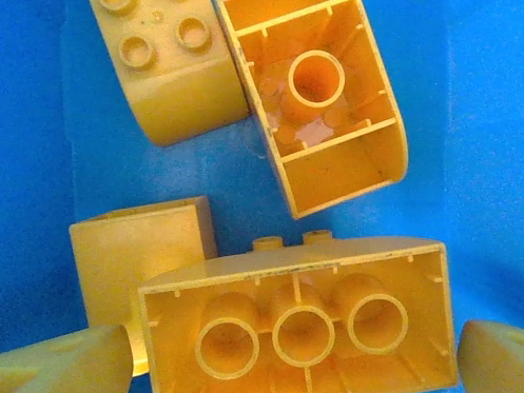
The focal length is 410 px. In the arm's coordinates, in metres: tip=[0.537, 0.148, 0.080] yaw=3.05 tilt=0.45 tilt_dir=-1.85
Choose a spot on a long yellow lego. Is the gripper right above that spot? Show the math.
Long yellow lego: pixel (291, 346)
Where the gripper would land: (297, 343)
Offset right in the image ≈ -0.002 m
Offset up in the image ≈ 0.002 m
Image right, in the arm's axes = (cos(yaw), sin(yaw)) = (cos(3.05), sin(3.05)) = (-0.996, 0.091)
Image up, in the arm's axes = (-sin(yaw), cos(yaw)) = (-0.091, -0.996)
Move = offset right × image right + offset up × image up = -0.002 × (-0.996, 0.091) + 0.002 × (-0.091, -0.996) = (0.002, -0.002) m
Target = tip + move = (0.537, 0.148) + (0.002, -0.002) = (0.539, 0.146) m
Distance to move = √(0.002² + (-0.002)²) = 0.003 m
Lined up (within 0.02 m)? 0.003 < 0.02, so yes
